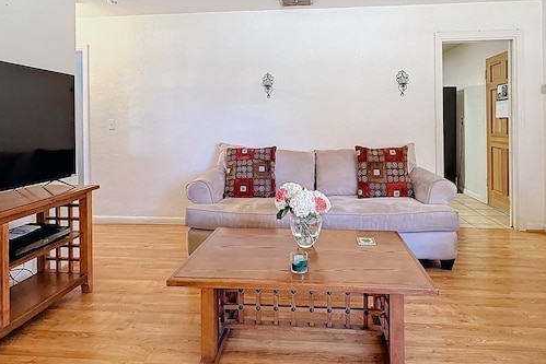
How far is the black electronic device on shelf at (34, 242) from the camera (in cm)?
211.5
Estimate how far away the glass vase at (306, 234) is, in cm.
176.6
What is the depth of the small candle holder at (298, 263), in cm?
156.8
